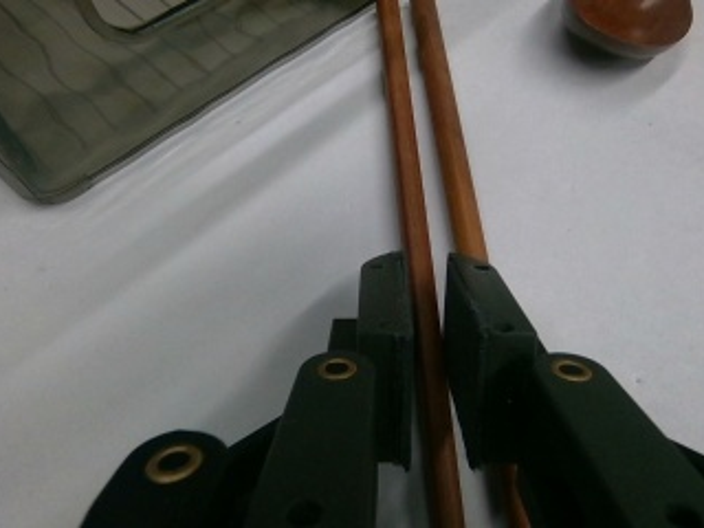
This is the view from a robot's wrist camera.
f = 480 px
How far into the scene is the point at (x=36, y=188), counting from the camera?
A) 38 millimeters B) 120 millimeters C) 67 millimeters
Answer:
B
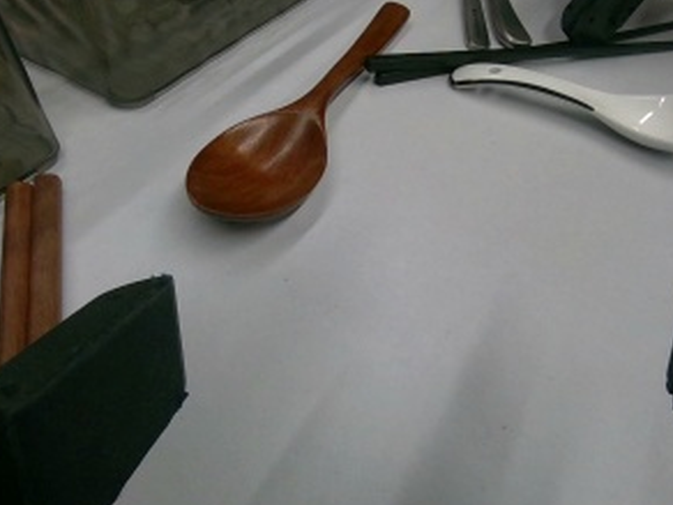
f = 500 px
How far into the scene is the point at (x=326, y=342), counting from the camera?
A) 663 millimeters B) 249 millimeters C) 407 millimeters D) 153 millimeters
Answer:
D
